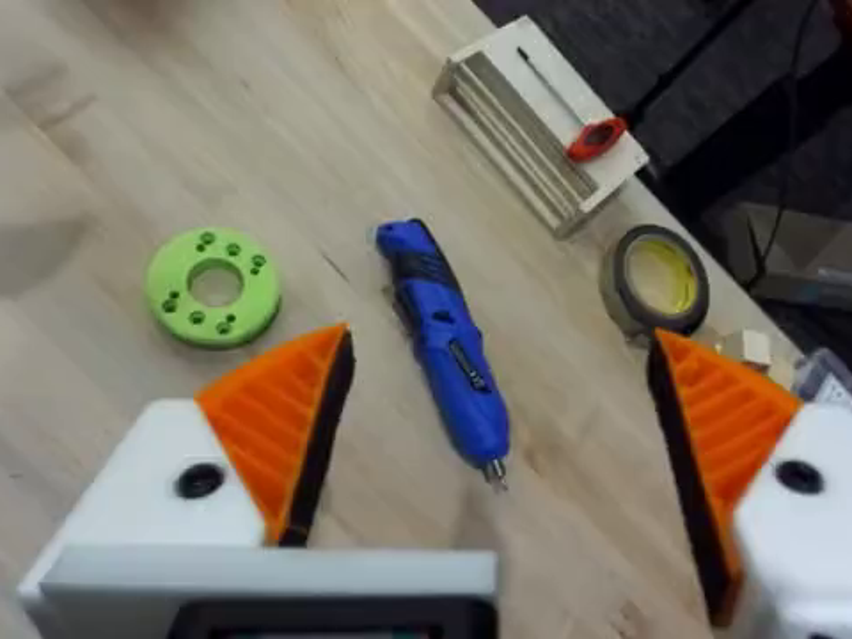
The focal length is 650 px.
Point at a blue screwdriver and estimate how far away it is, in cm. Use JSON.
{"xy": [432, 309], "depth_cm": 49.9}
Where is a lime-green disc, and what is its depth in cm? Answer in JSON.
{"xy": [215, 327], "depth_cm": 45.2}
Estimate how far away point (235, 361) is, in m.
0.468
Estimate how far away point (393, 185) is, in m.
0.566
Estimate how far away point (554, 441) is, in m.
0.543
